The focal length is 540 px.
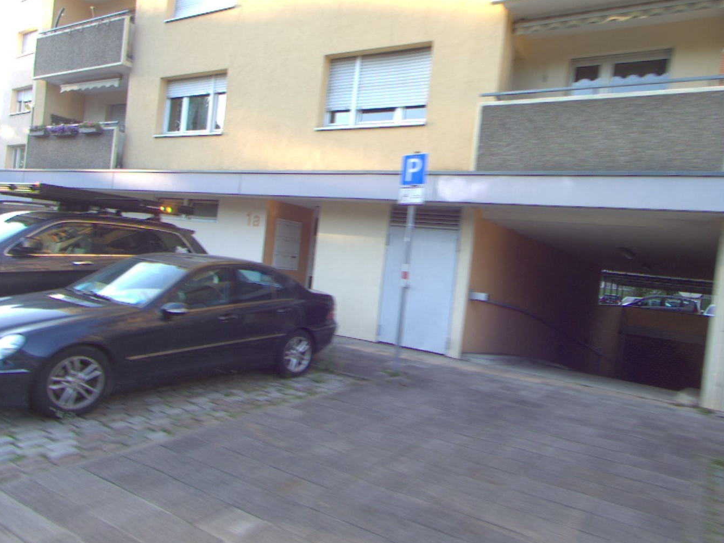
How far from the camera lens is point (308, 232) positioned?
12.7 meters

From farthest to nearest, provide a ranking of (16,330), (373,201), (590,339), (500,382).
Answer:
(590,339) > (373,201) > (500,382) > (16,330)

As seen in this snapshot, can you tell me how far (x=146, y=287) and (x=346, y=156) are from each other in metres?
5.56

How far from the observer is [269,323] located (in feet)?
21.0

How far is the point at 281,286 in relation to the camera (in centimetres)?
679

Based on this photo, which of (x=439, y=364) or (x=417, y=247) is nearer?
(x=439, y=364)

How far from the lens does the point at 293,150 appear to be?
11.1m

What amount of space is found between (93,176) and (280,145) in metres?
5.70

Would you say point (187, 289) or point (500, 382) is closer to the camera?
point (187, 289)

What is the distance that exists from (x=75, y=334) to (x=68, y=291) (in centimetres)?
143

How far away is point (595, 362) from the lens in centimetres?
1924

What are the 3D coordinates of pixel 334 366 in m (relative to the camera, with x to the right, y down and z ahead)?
(-0.38, 1.27, 7.45)

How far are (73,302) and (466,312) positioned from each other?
5860 millimetres

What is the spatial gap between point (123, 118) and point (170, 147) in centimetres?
469

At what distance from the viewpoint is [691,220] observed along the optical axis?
24.1 ft

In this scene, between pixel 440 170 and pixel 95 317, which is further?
pixel 440 170

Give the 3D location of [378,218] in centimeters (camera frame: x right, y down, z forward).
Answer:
(32, -94, 998)

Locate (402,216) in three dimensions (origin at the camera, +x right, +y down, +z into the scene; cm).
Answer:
(74, -96, 970)

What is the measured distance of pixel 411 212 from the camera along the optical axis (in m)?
9.63

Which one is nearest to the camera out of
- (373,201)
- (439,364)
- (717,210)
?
(717,210)

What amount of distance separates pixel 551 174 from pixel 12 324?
6465mm

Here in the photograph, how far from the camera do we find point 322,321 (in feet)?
24.0

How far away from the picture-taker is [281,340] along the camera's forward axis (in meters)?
6.55
